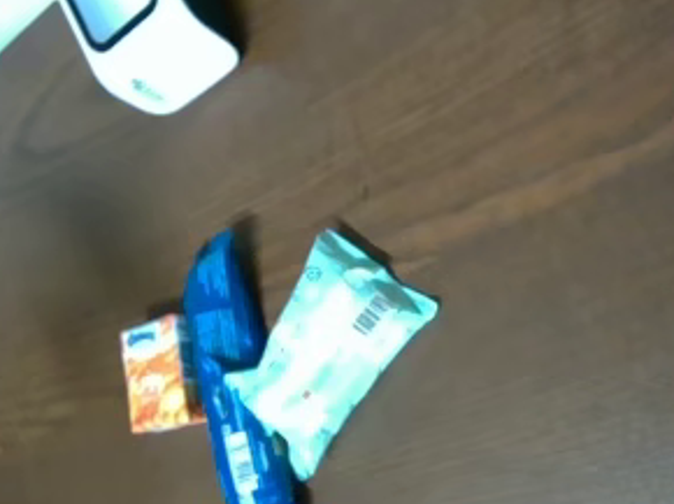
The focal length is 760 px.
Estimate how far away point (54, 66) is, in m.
0.628
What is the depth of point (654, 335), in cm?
35.8
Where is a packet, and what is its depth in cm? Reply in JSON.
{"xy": [356, 314], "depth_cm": 41.7}
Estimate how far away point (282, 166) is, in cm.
48.8
